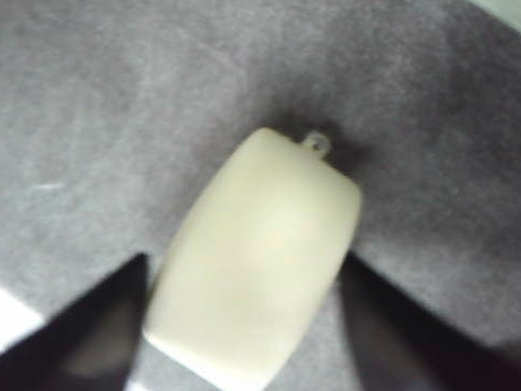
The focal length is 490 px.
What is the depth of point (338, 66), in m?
0.12
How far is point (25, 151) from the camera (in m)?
0.15
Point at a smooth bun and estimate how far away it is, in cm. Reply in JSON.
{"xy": [259, 255], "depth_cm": 10.4}
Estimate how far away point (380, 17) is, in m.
0.12
